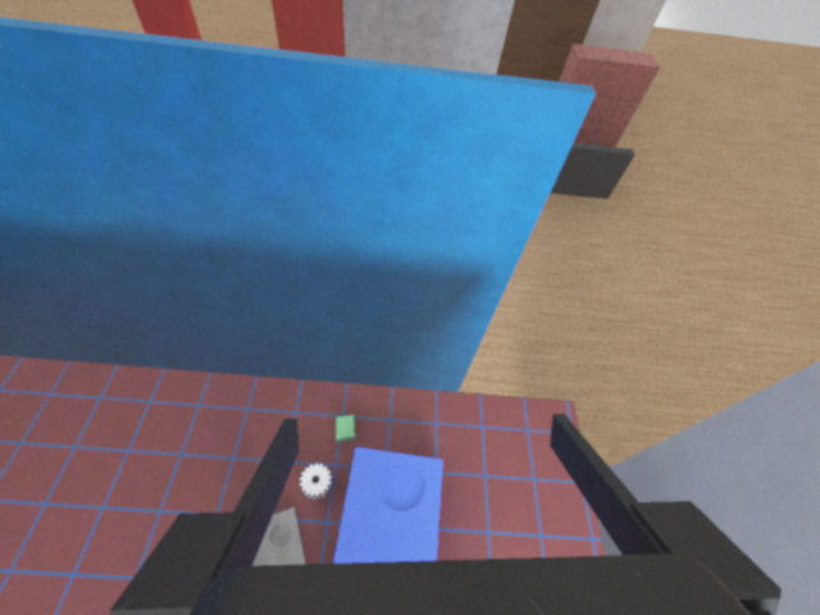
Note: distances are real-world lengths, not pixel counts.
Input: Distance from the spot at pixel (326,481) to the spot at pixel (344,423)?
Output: ~61 mm
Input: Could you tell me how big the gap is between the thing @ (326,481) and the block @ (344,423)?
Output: ~30 mm
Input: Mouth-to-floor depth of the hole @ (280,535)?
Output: ~5 mm
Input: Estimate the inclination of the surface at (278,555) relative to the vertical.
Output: ~90 deg
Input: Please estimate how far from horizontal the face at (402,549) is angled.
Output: ~0 deg
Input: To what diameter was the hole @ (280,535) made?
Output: ~18 mm
